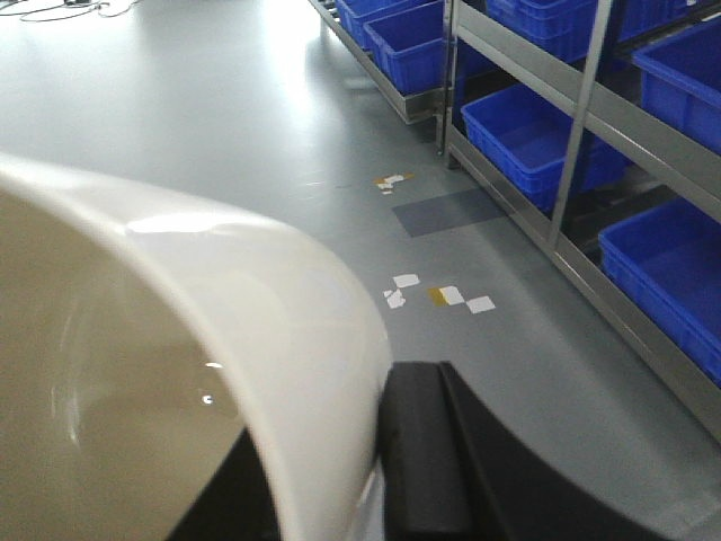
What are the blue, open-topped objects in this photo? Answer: They are plastic bins.
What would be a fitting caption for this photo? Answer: A pale, curved object looms close to the camera above a grey floor, beside metal shelves of blue bins.
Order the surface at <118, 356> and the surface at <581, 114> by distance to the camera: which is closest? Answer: The surface at <118, 356>.
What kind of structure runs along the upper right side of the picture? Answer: A metal shelving rack
